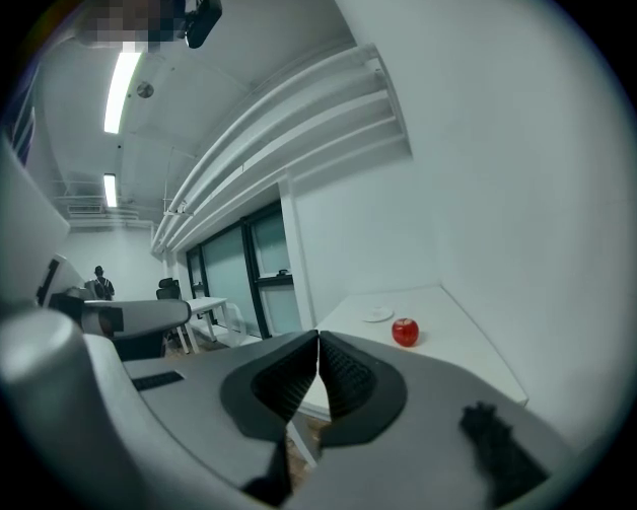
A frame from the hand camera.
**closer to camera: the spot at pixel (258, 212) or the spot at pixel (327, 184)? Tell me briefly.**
The spot at pixel (327, 184) sits closer.

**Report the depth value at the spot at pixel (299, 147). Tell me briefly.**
Around 1.125 metres.

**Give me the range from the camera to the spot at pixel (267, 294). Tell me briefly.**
Around 1.861 metres.

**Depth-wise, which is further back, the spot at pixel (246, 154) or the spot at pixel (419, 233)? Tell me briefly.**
Farther: the spot at pixel (246, 154)

